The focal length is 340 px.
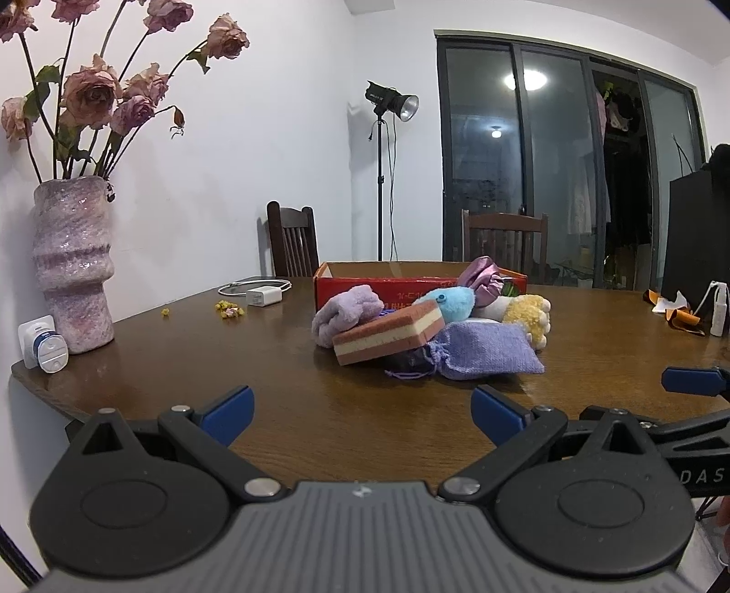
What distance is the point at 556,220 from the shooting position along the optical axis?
203.6cm

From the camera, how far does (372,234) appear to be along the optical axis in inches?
87.28

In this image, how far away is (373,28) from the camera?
183.7 centimetres

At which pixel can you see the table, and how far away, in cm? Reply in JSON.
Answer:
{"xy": [283, 361], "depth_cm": 36.7}

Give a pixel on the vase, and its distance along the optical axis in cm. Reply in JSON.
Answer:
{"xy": [73, 265], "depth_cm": 32.2}

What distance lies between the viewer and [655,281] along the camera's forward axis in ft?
6.277

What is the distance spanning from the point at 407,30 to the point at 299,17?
3.658 ft

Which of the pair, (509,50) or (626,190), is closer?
(509,50)

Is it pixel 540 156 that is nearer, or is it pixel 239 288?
pixel 239 288

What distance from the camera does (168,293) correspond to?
2.193ft

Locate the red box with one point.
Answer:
(341, 286)

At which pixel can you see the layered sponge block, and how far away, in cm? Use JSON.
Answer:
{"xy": [388, 333], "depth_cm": 31.4}

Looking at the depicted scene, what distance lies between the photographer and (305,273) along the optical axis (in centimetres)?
134.5

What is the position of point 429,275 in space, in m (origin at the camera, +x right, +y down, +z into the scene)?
(0.139, -0.061, 0.703)

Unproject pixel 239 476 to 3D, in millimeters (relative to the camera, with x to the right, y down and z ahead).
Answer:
(-26, 36, 62)

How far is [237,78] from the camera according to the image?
80.1cm

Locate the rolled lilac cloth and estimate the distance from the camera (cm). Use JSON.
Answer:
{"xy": [347, 313], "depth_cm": 34.0}

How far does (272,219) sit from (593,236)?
2.149m

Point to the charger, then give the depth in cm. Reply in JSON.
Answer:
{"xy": [263, 295], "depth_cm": 61.1}

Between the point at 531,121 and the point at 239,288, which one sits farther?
the point at 531,121

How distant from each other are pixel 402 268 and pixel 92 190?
0.585 meters

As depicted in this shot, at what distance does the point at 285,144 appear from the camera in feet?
3.875

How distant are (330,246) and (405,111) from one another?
92.0 cm
